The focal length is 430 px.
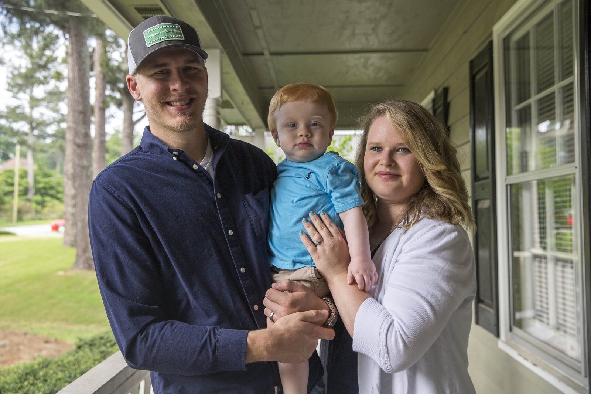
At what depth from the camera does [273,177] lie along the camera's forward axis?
66.4 inches

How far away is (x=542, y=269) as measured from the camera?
9.23 ft

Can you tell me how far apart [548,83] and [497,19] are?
2.39ft

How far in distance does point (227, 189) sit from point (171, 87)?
14.4 inches

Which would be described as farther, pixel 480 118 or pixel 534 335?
pixel 480 118

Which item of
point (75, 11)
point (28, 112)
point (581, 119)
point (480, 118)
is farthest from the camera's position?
point (28, 112)

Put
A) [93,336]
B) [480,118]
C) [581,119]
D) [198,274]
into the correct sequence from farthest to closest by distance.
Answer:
[93,336], [480,118], [581,119], [198,274]

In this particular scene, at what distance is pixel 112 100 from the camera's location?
44.4 ft

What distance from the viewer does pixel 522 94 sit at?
2.89m

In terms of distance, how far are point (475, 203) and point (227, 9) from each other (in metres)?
2.78

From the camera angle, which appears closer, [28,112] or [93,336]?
[93,336]

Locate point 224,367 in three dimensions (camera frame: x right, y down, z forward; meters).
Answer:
(-0.20, 0.47, 1.20)

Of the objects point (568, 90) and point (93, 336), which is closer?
point (568, 90)

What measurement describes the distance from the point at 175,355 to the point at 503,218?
2.56 m

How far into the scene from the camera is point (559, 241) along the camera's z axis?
2.67 meters

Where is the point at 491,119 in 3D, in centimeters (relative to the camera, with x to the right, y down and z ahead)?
(143, -57, 315)

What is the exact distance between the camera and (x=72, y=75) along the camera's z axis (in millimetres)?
11609

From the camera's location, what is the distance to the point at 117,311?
1199mm

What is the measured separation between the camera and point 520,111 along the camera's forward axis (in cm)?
294

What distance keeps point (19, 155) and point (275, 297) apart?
17940mm

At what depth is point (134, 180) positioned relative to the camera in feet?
4.22

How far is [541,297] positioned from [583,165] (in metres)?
1.13

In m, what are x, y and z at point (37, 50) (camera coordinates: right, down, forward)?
(-7.79, -4.43, 13.04)
